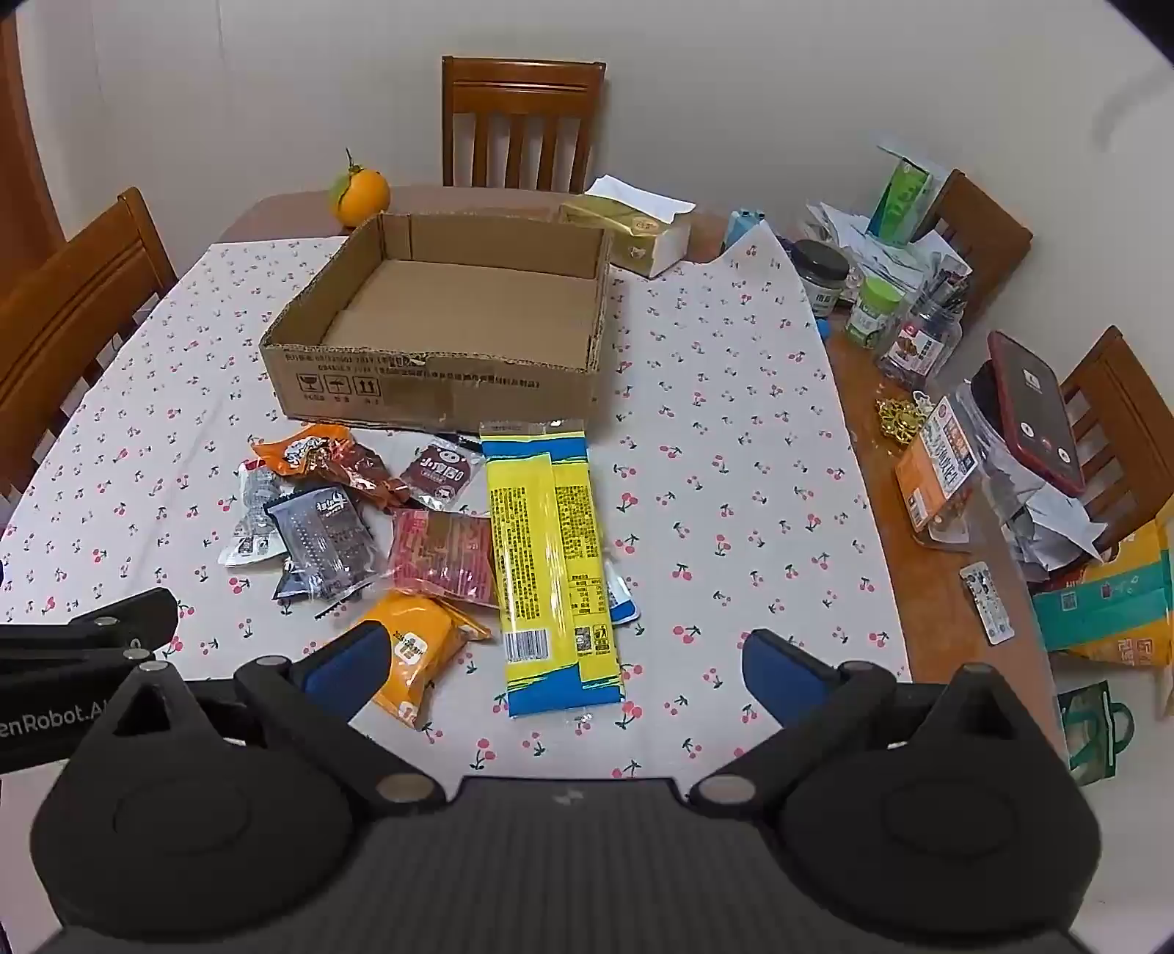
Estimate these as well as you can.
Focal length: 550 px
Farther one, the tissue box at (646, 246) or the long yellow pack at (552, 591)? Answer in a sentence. Seen from the camera, of the tissue box at (646, 246) and the long yellow pack at (552, 591) the further one is the tissue box.
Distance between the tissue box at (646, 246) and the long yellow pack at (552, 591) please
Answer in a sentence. The real-world distance between the tissue box at (646, 246) and the long yellow pack at (552, 591) is approximately 41.9 centimetres.
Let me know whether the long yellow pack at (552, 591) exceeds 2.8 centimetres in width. yes
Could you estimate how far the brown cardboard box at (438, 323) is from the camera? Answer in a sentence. The brown cardboard box at (438, 323) is at a depth of 47.7 centimetres.
